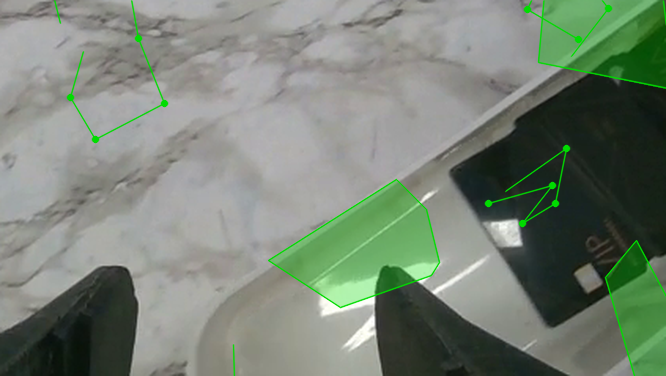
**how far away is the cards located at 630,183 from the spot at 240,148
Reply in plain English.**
About 18.3cm, straight-line.

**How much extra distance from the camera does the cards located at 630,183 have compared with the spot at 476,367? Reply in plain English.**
Roughly 23.9cm farther from the camera.

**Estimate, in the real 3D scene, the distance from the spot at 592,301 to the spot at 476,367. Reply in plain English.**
Estimated: 25.0cm.

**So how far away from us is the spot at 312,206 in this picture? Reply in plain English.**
The depth is 32.3cm.

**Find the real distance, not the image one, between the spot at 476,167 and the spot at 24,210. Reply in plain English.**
Looks like 21.5cm.

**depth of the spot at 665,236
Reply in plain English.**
The spot at 665,236 sits about 32.3cm away.

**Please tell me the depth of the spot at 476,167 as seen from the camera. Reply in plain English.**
I'd estimate 32.9cm.

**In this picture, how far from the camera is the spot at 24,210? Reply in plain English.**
About 31.3cm from the camera.

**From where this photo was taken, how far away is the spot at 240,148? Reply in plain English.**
It's 32.6cm away.

